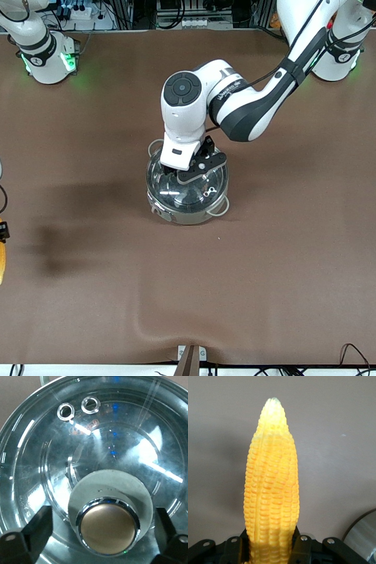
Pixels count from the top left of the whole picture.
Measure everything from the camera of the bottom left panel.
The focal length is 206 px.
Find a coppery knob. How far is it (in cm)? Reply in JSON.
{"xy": [107, 526], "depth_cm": 13.2}
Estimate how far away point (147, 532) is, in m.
0.203
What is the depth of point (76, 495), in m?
0.150
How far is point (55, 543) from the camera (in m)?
0.224
